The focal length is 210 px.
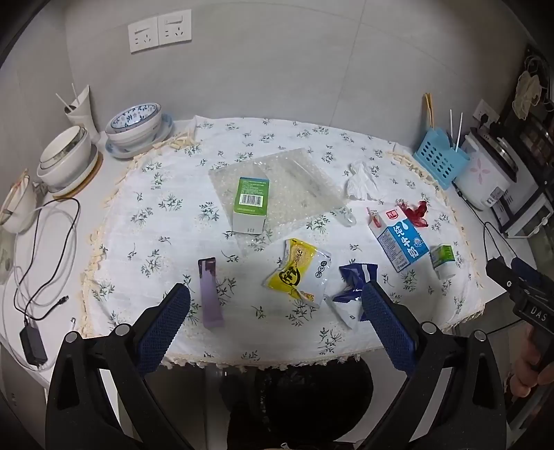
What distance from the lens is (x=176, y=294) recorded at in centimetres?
8.9

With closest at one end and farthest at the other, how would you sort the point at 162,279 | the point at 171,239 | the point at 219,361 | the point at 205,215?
1. the point at 219,361
2. the point at 162,279
3. the point at 171,239
4. the point at 205,215

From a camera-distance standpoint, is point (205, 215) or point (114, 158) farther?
point (114, 158)

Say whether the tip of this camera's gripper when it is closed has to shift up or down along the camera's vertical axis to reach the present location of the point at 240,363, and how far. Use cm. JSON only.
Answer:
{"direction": "down", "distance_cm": 14.1}

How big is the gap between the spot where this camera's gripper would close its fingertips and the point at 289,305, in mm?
171

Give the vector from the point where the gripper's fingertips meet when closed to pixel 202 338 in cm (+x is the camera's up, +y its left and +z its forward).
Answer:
(-11.0, 9.5, 11.0)

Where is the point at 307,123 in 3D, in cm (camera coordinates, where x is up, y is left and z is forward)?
(29.7, -9.2, 54.9)

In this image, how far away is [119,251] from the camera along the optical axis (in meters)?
0.289

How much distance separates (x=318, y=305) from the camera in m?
0.284

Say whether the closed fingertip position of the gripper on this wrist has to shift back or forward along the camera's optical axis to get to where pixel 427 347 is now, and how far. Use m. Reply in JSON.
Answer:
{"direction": "back", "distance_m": 0.080}

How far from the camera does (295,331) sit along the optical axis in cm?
26.2

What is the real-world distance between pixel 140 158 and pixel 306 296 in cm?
43.3

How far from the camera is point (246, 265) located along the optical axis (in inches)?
12.19

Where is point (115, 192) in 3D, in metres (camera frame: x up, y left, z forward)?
(0.073, 0.334, 0.351)

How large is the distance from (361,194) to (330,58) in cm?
34.3

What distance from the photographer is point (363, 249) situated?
13.69 inches

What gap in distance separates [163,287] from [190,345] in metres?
0.093

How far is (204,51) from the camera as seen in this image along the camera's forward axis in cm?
35.3

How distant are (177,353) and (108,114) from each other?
671mm

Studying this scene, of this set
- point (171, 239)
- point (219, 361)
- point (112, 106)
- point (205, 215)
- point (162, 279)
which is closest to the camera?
point (219, 361)

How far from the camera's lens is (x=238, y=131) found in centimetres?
49.5

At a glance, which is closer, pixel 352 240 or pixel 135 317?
pixel 135 317

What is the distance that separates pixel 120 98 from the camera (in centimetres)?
40.4

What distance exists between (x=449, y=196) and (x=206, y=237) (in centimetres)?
68.5

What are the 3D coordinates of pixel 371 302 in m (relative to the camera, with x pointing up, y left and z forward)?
(-0.036, -0.047, 0.092)

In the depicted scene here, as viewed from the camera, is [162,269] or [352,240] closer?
[162,269]

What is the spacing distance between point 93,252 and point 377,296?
0.407m
